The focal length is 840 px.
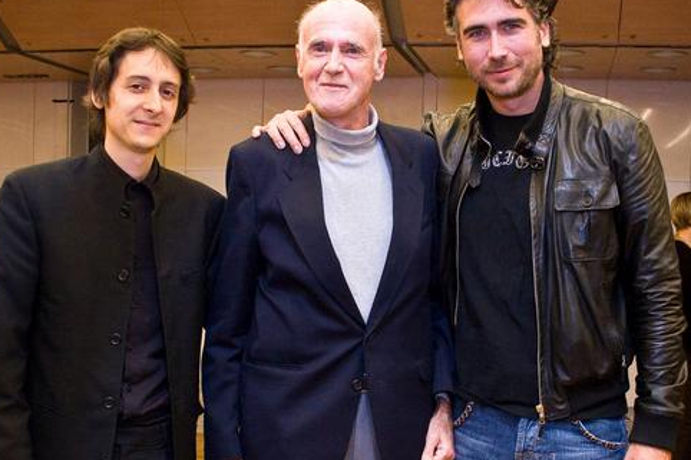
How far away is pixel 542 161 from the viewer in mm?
1878

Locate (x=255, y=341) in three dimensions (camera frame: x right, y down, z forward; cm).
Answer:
(-20, 25, 190)

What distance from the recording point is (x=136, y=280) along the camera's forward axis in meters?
1.97

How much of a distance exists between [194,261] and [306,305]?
34 cm

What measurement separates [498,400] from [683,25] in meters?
4.10

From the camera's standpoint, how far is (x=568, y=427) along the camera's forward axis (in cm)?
182

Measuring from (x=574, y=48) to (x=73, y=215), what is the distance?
14.8ft

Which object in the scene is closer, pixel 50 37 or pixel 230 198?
pixel 230 198

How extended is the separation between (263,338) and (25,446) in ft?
1.86

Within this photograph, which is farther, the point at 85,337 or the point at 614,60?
the point at 614,60

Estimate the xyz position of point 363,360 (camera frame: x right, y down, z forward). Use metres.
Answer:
(0.04, 0.29, 1.88)

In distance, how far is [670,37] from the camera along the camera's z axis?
5.40 meters

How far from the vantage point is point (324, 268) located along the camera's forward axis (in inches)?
73.3

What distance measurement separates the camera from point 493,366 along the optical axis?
1879 mm

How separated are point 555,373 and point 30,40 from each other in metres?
5.45

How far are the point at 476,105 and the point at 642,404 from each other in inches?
31.4

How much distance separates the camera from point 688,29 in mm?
5250

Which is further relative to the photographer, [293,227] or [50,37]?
[50,37]

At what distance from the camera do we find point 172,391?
6.42 feet

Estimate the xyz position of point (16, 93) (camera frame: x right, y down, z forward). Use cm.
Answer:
(-303, -125, 784)

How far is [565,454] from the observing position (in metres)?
1.81
